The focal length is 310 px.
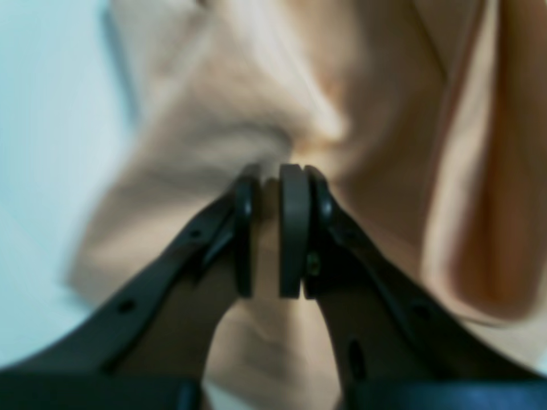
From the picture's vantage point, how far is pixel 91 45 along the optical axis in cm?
15.2

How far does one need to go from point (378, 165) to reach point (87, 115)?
0.143 meters

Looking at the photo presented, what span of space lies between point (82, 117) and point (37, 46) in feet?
0.138

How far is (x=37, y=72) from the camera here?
156 millimetres

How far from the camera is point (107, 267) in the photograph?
0.511ft

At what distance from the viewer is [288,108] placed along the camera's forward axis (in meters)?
0.130

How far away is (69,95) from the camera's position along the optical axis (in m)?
0.155

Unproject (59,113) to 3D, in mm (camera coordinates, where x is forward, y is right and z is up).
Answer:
(156, -108, 46)

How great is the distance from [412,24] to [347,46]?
27mm

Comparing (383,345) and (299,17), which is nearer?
(383,345)

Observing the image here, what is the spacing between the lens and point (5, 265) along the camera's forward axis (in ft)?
0.548

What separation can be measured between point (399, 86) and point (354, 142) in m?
0.030

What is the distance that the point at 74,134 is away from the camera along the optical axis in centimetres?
15.6

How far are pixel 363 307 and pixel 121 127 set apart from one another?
5.41 inches

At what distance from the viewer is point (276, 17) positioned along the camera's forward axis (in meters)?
0.133

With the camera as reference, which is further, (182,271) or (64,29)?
(64,29)

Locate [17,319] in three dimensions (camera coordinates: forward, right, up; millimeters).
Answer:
(168, -141, -63)

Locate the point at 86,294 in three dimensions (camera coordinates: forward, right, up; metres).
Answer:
(0.160, -0.097, -0.046)

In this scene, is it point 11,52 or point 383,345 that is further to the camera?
point 11,52

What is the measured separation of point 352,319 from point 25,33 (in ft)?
0.658

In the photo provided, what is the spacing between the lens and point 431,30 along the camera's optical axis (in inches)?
4.92
